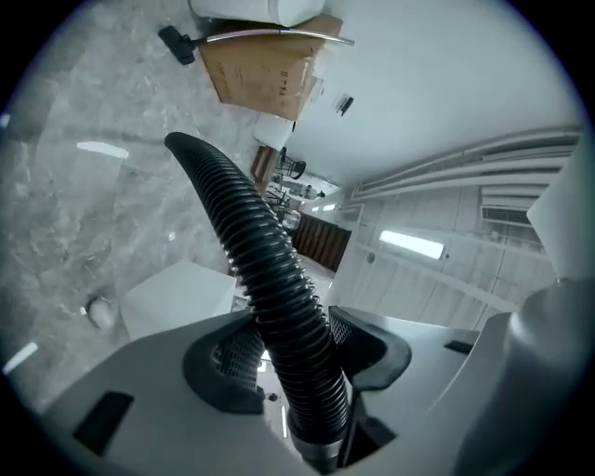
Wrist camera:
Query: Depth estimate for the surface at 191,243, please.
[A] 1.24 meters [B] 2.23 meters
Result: [A] 1.24 meters
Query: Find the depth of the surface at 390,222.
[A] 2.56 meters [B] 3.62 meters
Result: [A] 2.56 meters
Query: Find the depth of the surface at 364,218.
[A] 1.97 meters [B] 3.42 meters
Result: [B] 3.42 meters
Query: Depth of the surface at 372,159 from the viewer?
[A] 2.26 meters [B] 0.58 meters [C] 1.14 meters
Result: [A] 2.26 meters
